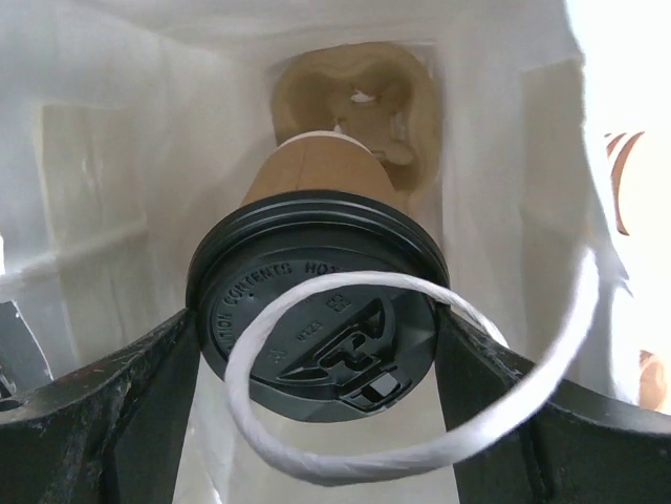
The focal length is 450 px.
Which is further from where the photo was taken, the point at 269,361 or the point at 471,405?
the point at 269,361

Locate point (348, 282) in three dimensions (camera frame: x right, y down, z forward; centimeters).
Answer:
(0.4, 0.8, 12.4)

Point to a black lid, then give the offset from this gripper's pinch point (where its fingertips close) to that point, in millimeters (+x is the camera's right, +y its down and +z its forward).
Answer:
(317, 305), offset (0, -6, -16)

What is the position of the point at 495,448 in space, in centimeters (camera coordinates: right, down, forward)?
(3.3, 4.1, 9.3)

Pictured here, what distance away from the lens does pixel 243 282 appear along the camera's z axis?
5.00 inches

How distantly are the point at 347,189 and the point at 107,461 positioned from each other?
3.61 inches

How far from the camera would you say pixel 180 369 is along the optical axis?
0.387 ft

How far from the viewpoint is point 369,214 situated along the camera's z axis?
0.129 meters

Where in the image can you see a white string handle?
[413,456]

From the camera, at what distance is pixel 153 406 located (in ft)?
0.327

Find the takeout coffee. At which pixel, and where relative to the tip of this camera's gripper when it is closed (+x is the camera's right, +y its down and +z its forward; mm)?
(317, 168), offset (-1, -50, 8)

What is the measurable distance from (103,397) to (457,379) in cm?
8.3

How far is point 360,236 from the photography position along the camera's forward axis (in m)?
0.128

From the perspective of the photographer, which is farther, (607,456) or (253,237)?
(253,237)

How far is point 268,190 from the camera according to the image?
14.6 centimetres

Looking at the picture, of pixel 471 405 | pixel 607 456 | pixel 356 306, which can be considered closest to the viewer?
pixel 607 456

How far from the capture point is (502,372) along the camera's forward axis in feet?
0.303

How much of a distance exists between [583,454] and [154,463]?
8.6 cm

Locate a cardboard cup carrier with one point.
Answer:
(359,88)

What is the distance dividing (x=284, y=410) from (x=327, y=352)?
0.093ft

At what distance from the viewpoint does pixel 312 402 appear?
0.151 meters
